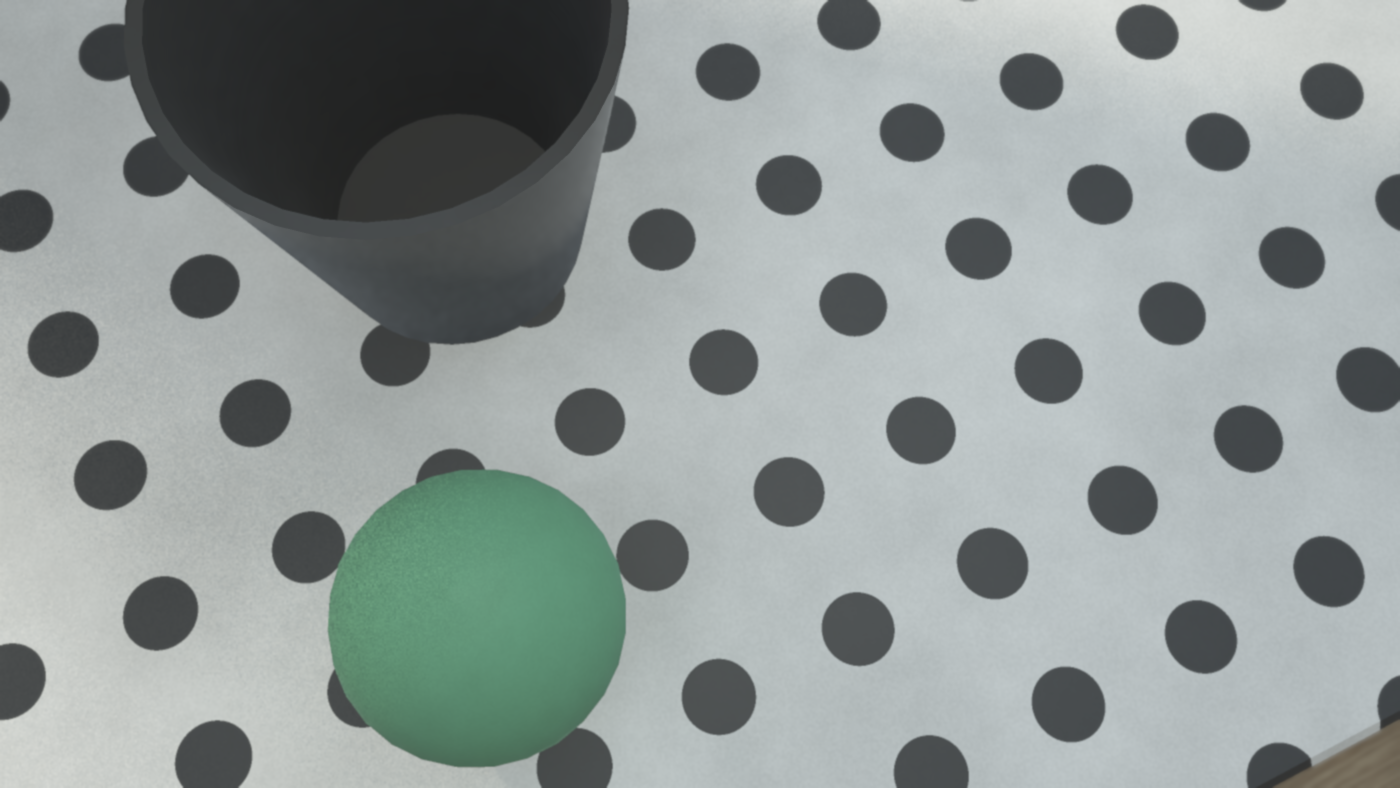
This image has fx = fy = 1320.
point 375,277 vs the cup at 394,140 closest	point 375,277
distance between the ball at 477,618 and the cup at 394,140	13 centimetres
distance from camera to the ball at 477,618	23 centimetres
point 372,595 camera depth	23 centimetres
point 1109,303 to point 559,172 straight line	15 centimetres
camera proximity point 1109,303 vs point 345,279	point 345,279
